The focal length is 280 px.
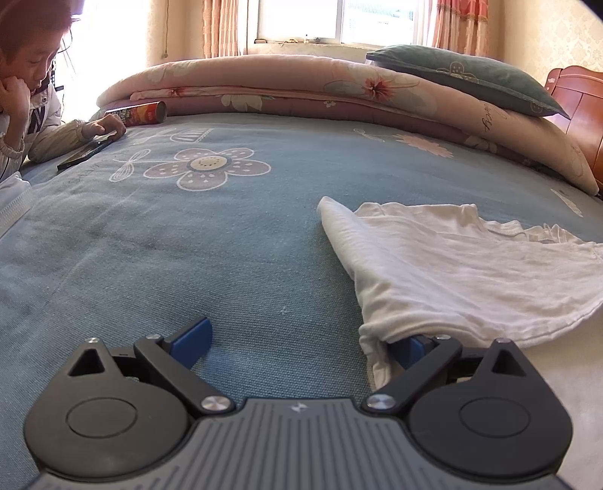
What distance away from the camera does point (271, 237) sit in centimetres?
22.5

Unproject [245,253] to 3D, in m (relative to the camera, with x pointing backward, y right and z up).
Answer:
(-0.207, -0.040, 0.001)

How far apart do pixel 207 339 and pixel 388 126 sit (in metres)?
0.767

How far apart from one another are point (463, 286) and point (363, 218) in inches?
3.89

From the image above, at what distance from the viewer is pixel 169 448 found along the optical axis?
0.044 meters

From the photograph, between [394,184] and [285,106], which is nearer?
[394,184]

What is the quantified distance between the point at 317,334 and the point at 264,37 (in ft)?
8.638

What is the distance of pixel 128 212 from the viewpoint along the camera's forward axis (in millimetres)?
250

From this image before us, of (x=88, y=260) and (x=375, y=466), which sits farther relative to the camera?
(x=88, y=260)

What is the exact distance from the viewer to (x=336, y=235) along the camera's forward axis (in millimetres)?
199

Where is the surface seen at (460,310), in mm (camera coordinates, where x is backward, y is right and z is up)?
(-141, 94, -32)

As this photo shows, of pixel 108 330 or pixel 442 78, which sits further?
pixel 442 78

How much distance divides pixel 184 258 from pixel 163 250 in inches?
0.97

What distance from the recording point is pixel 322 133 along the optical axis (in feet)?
1.772

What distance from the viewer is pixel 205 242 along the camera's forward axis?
0.214 m

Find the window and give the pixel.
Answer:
(339,19)

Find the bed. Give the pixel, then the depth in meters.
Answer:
(225,245), 0.213 meters

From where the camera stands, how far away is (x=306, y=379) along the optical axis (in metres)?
0.127

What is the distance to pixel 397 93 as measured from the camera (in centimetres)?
63.2
